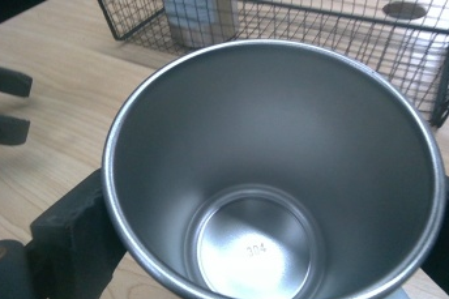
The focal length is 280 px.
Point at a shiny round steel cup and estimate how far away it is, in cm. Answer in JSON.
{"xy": [274, 188], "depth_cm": 12.5}
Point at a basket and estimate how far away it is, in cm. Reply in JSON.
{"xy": [441, 48], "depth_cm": 29.8}
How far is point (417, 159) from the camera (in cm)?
7.5
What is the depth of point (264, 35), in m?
0.347
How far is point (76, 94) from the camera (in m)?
0.313
